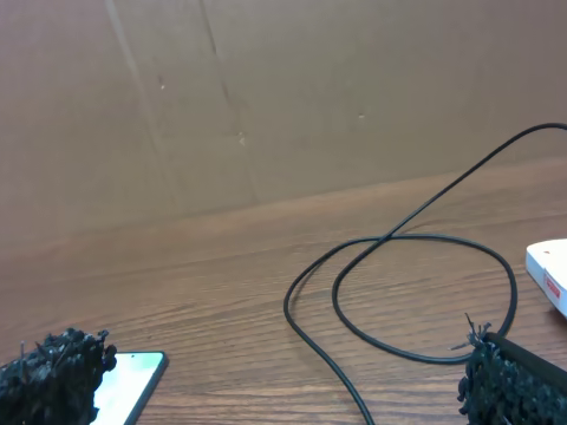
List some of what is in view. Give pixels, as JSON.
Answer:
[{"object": "cable", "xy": [553, 125]}]

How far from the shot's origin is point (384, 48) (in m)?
0.531

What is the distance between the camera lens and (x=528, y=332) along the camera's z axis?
0.977ft

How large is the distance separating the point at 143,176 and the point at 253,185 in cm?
19.6

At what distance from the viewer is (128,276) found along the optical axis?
54.1 cm

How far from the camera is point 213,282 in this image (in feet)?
1.555

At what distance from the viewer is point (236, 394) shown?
315 millimetres

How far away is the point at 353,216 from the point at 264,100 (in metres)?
0.224

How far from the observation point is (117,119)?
635mm

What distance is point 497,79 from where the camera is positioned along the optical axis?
52.5 centimetres

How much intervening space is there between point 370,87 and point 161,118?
33.3 cm

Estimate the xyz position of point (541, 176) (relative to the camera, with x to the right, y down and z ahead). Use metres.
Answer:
(0.348, -0.049, 0.508)

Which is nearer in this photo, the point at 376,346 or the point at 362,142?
the point at 376,346

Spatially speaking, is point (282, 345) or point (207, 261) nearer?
point (282, 345)

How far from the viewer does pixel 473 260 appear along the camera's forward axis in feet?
1.283

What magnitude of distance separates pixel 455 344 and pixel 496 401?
0.817 feet

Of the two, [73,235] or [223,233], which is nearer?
[223,233]

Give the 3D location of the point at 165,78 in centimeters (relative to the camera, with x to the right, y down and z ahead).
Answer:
(-18.2, -20.8, 59.5)
